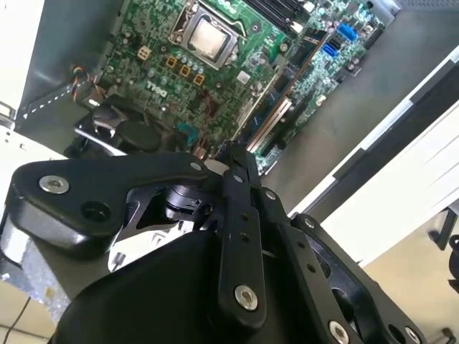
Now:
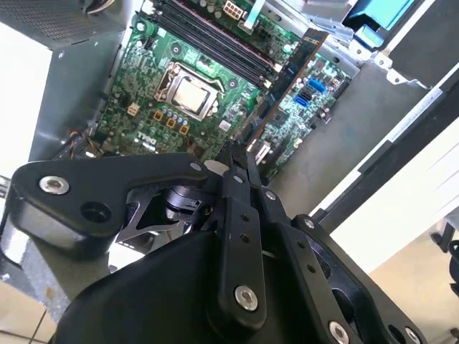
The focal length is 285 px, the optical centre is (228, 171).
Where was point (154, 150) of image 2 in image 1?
[164, 104]
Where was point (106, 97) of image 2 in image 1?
[114, 40]
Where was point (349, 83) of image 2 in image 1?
[383, 31]
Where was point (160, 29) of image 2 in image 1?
out of view
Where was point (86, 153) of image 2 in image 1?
[89, 100]
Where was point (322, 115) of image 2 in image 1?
[350, 67]
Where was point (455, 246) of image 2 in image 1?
[456, 241]
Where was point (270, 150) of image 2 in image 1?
[290, 107]
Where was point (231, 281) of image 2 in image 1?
on the gripper
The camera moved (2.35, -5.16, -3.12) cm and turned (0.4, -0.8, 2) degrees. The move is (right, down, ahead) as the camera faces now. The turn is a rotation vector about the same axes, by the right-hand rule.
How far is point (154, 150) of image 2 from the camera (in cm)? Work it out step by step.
In image 1: (164, 104)
Lens distortion: small
Without the rotation = (164, 104) rotated by (-0.4, 0.8, -2) degrees = (166, 108)
Disparity in y = 108 - 150 = -42 px
Pixels from centre = 108 - 171 = -63 px
Depth = (focal length × move down - pixels from centre × move ahead) / disparity = (285 × (-5.16) - (-63) × (-3.12)) / (-42) = (-1470.6 - 196.56) / (-42) = -1667.16 / (-42) = 39.7 cm
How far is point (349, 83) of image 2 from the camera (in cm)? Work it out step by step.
In image 1: (383, 31)
Lens distortion: small
Without the rotation = (383, 31) rotated by (-0.4, 0.8, -2) degrees = (383, 27)
Disparity in y = 27 - 83 = -56 px
Pixels from centre = 27 - 171 = -144 px
Depth = (focal length × move down - pixels from centre × move ahead) / disparity = (285 × (-5.16) - (-144) × (-3.12)) / (-56) = (-1470.6 - 449.28) / (-56) = -1919.88 / (-56) = 34.3 cm
